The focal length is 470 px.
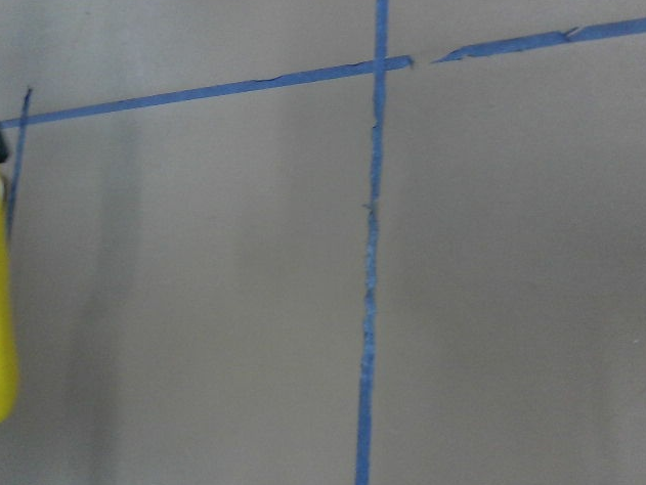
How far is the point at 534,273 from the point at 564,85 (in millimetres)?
126

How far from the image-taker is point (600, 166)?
29.8 cm

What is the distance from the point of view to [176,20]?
44.7 cm

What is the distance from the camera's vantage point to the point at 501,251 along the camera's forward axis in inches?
12.36

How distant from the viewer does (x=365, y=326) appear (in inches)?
13.44

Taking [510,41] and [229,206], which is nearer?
[510,41]

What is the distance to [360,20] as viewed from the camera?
0.374 m

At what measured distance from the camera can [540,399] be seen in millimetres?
295

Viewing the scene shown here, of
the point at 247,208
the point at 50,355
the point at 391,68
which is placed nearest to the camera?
the point at 391,68

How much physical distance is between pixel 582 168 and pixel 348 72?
0.601 feet

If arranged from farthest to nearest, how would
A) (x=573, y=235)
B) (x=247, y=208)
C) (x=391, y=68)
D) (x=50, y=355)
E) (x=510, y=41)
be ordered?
(x=50, y=355)
(x=247, y=208)
(x=391, y=68)
(x=510, y=41)
(x=573, y=235)

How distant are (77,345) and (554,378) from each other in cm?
40.3

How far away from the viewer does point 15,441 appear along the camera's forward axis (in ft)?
1.503

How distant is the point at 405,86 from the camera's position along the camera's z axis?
353mm

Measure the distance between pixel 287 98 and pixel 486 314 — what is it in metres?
0.229

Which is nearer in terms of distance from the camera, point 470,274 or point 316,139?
point 470,274

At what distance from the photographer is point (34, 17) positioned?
0.530m

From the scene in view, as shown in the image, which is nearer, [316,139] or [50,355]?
[316,139]

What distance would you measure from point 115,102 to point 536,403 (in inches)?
17.55

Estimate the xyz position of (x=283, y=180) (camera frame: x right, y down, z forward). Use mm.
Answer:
(-32, -50, 382)

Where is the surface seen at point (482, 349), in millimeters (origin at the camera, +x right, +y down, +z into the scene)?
(105, 70, 311)

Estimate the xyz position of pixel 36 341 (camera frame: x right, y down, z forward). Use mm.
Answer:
(-281, 97, 464)

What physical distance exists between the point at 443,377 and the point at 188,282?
22.1 cm
